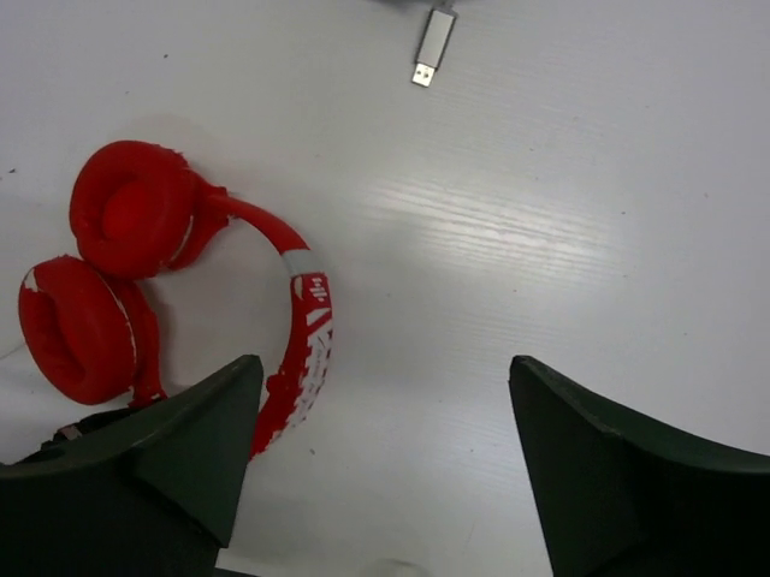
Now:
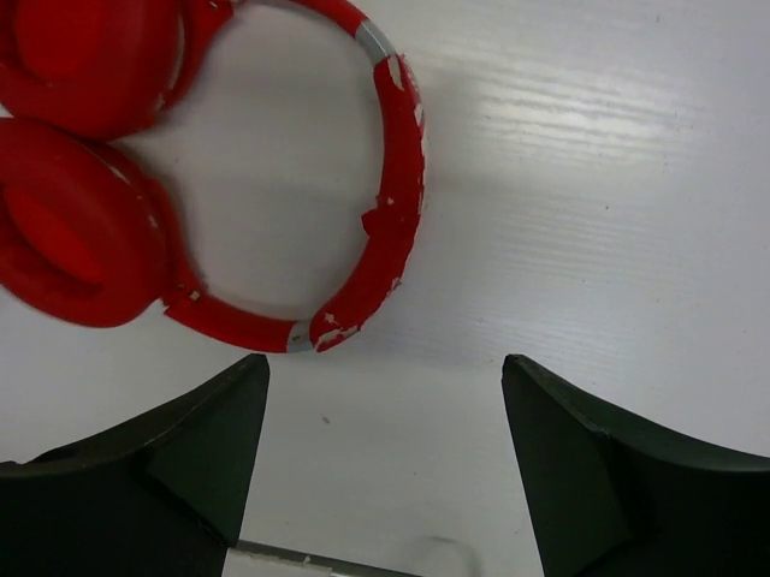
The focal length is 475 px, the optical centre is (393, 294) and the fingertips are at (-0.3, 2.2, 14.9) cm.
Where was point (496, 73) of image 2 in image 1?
[437, 207]
